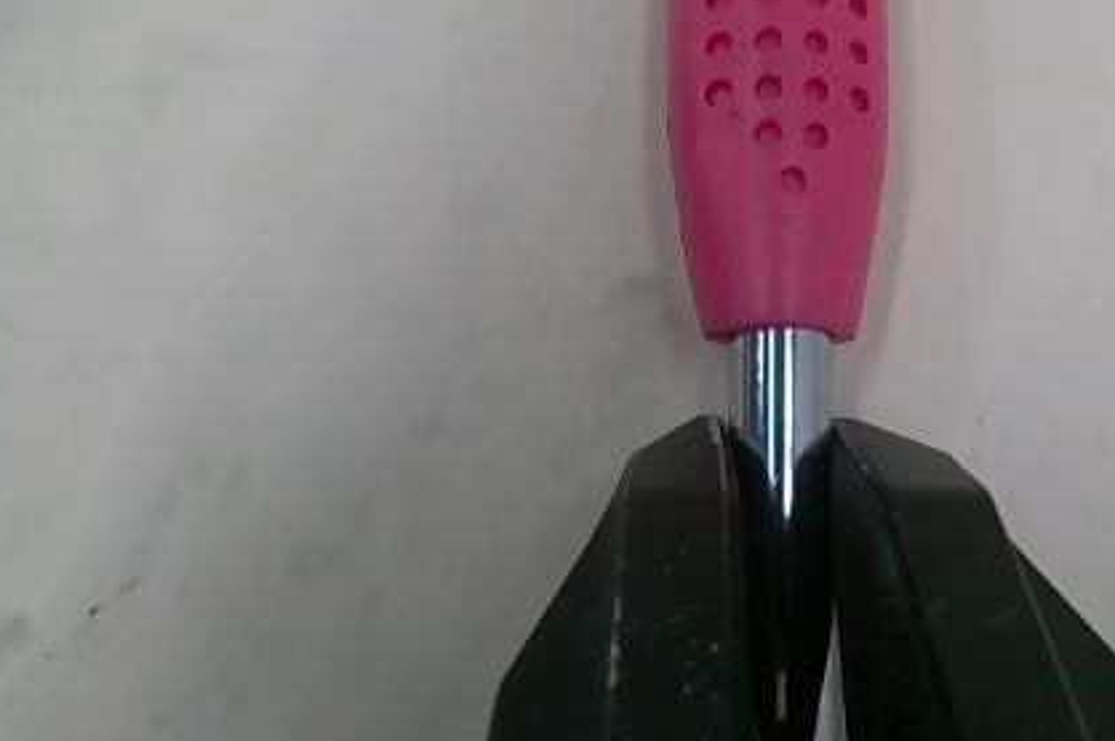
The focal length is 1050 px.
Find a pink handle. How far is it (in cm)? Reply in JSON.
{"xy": [777, 97], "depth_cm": 9.9}
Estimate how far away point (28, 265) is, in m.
0.109
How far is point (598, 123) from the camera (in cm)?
11.5
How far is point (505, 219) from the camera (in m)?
0.112
